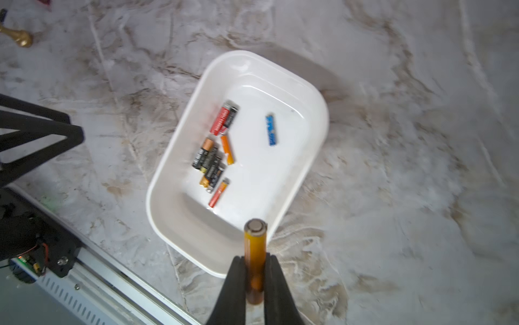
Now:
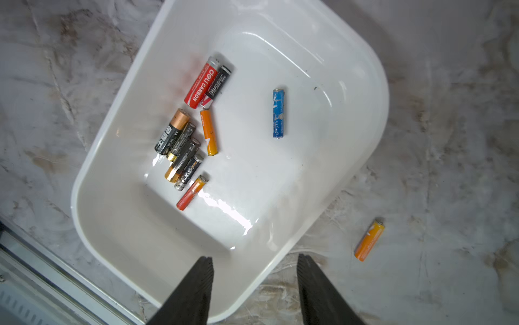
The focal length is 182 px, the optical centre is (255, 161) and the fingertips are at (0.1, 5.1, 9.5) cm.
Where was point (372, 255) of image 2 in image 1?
[357, 223]
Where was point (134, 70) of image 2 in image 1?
[184, 115]
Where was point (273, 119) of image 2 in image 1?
[268, 134]
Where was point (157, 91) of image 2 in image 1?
[194, 128]
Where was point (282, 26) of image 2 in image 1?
[266, 79]
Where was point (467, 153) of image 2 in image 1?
[404, 136]
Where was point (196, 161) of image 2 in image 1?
[219, 170]
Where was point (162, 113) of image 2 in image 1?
[196, 141]
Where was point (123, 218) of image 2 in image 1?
[173, 215]
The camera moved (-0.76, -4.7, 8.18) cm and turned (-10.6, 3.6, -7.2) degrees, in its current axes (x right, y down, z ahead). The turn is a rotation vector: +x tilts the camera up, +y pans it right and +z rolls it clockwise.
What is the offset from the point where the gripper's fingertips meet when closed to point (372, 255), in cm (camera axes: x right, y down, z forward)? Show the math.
In image 1: (357, 223)
Lens distortion: small
Without the rotation = (357, 223) rotated by (10.6, -3.6, 7.2) degrees = (332, 197)
Disparity in y = 197 - 255 = -58 px
Pixels from centre = 197 - 161 = 36 px
Depth = (focal length * move down - pixels from centre * move ahead) / disparity = (182 * (-4.7) - 36 * 8.18) / (-58) = (-855.4 - 294.48) / (-58) = -1149.88 / (-58) = 19.8 cm
Right of the camera ≈ 12.8 cm
Down from the camera ≈ 9.6 cm
From the fingertips = (right, down, depth) - fingertips = (12.8, 9.6, 19.8) - (0.1, 5.1, 9.5) = (12.7, 4.5, 10.3) cm
Is that point where the fingertips would close? no
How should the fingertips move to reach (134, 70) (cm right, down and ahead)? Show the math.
In image 1: (184, 115)
Lens distortion: small
Without the rotation = (184, 115) rotated by (10.6, -3.6, 7.2) degrees = (174, 65)
Disparity in x = 174 - 134 = 40 px
Pixels from centre = 174 - 255 = -81 px
Depth = (focal length * move right - pixels from centre * move ahead) / disparity = (182 * (-0.76) - (-81) * 8.18) / 40 = (-138.32 - (-662.58)) / 40 = 524.26 / 40 = 13.1 cm
Right of the camera ≈ -8.7 cm
Down from the camera ≈ -6.1 cm
From the fingertips = (right, down, depth) - fingertips = (-8.7, -6.1, 13.1) - (0.1, 5.1, 9.5) = (-8.8, -11.2, 3.6) cm
Is that point where the fingertips would close? no
